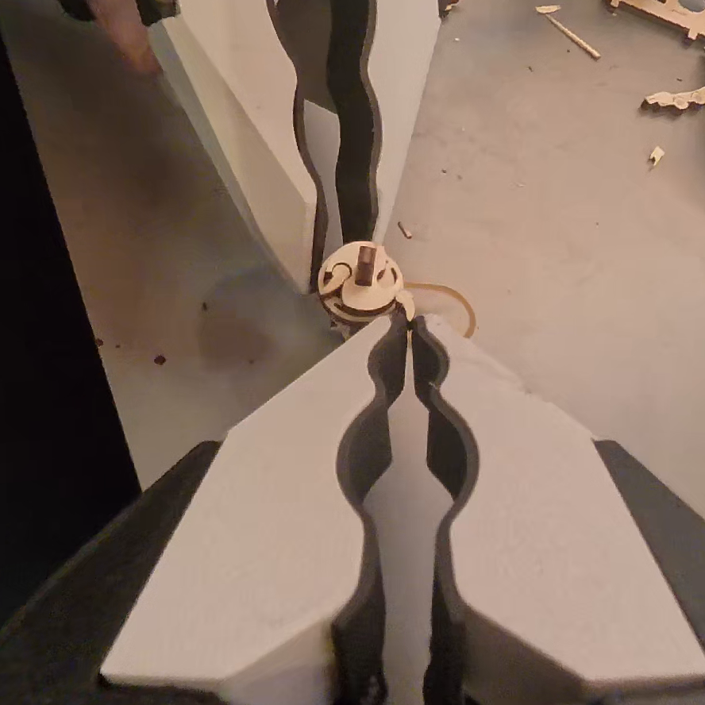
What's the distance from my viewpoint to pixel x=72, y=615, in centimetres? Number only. 7.1
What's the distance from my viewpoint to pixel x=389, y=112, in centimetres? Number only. 15.2
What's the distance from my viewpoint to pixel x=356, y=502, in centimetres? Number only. 10.9
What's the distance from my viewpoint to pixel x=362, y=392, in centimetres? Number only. 10.5
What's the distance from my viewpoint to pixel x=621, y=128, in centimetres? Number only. 22.5
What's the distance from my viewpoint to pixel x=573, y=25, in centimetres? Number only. 24.6
